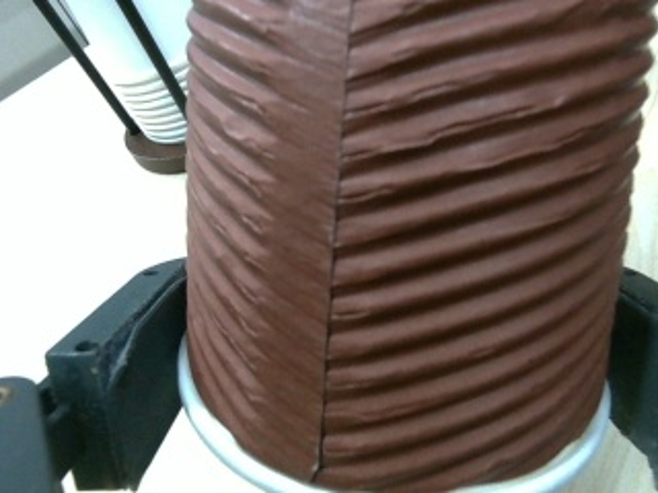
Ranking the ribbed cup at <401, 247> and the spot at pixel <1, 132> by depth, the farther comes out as the spot at pixel <1, 132>.
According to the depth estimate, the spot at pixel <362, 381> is 5.2 cm from the camera.
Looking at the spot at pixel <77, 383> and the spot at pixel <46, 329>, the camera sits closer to the spot at pixel <77, 383>.
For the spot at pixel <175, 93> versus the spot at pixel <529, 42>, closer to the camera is the spot at pixel <529, 42>.
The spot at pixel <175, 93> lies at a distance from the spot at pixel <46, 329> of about 13.6 cm.
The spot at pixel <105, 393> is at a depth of 6.5 cm.
